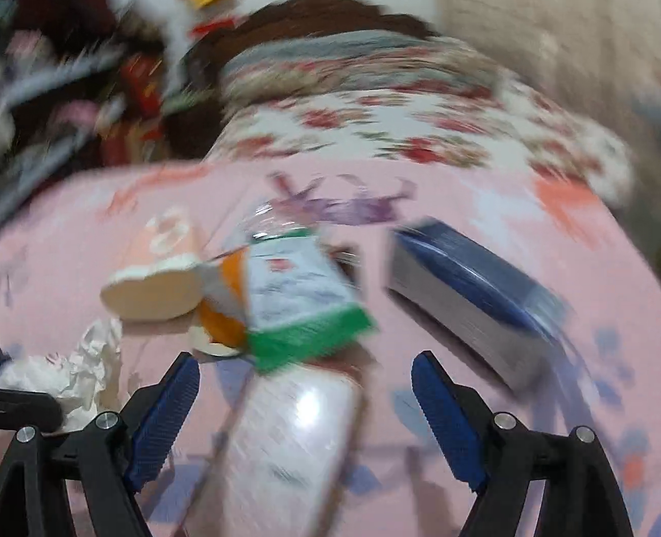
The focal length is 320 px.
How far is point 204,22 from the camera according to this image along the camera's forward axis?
1.55 metres

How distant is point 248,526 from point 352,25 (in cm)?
243.2

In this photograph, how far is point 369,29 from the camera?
1.74m

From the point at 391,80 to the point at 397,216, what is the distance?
4.033ft

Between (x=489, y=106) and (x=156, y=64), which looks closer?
(x=489, y=106)

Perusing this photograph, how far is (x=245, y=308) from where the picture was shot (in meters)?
0.17

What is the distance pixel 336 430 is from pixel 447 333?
10.6 centimetres

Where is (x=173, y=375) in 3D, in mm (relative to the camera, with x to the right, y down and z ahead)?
(-52, 36, 91)

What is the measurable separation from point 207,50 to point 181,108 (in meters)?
0.57

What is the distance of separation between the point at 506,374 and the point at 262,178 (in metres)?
0.36

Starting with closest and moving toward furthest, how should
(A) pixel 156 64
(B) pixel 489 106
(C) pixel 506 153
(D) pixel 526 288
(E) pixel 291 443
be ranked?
(E) pixel 291 443 → (D) pixel 526 288 → (C) pixel 506 153 → (B) pixel 489 106 → (A) pixel 156 64

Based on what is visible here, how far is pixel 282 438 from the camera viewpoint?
0.13 metres

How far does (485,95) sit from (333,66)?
0.76m

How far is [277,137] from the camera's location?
0.77 m

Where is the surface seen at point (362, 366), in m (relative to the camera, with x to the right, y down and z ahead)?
(0.020, 0.059, 0.183)

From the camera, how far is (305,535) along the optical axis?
9.3 centimetres

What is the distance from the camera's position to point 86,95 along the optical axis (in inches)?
47.10

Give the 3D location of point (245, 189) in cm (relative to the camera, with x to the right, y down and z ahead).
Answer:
(-10.6, -10.1, 38.0)

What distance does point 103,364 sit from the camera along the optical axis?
0.11 meters

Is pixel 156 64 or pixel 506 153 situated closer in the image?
pixel 506 153

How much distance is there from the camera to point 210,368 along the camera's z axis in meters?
0.18

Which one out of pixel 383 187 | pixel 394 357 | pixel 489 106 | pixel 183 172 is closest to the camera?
pixel 394 357

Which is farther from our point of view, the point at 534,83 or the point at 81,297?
the point at 534,83
